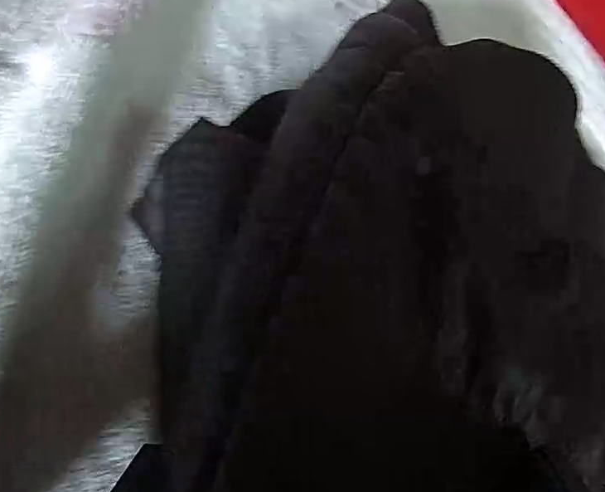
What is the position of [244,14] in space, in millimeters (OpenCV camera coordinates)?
(-21, -80, 161)

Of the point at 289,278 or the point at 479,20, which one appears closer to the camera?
the point at 289,278

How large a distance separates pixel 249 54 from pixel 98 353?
105 mm

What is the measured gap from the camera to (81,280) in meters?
0.099

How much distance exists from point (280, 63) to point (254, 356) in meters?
0.109

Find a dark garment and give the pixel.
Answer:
[433,328]

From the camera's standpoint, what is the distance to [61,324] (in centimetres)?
9.4

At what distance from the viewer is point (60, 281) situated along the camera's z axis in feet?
0.312

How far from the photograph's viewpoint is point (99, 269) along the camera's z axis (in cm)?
10.2

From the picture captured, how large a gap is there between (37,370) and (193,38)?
0.101 m

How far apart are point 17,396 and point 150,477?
1.19 inches

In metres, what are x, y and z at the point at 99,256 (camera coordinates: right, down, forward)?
(-0.044, 0.001, 0.103)

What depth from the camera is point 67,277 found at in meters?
0.096

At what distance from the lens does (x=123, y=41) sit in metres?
0.120

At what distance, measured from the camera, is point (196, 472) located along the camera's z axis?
8.1 cm

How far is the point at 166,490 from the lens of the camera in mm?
82

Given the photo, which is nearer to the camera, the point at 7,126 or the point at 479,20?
the point at 7,126

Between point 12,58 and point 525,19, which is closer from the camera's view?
point 12,58
